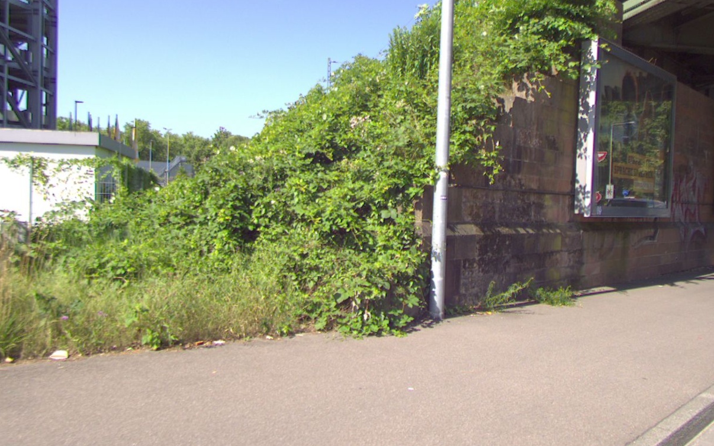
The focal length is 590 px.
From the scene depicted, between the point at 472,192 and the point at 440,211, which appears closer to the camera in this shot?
the point at 440,211

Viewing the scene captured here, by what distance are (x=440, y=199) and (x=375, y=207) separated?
92cm

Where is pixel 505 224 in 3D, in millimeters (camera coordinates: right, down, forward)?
(2045, 20, 8143)

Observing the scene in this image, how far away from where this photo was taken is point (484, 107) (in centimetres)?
747

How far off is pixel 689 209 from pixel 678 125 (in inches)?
82.5

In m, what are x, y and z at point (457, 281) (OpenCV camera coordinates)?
(1.24, 0.70, 7.32)

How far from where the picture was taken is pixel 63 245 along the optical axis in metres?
8.36

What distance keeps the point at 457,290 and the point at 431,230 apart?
895mm

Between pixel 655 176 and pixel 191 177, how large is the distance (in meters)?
8.83

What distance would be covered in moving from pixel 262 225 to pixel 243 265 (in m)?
0.75

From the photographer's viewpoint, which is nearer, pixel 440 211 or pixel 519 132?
pixel 440 211

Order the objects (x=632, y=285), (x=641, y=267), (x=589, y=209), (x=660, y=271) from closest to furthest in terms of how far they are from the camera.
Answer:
(x=589, y=209), (x=632, y=285), (x=641, y=267), (x=660, y=271)

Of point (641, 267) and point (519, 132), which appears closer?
point (519, 132)

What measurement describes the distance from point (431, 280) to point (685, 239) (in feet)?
31.1

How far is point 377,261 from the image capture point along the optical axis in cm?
650

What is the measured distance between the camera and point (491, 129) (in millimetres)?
7840

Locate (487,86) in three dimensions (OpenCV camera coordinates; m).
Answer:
(1.77, -1.79, 8.02)

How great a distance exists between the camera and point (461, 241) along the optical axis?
7325 mm

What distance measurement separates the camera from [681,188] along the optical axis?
44.4 feet

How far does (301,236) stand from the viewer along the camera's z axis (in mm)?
7579

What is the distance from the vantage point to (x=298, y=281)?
6.65m

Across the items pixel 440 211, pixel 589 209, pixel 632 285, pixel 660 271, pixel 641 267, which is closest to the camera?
pixel 440 211

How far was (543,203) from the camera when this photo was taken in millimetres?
9011
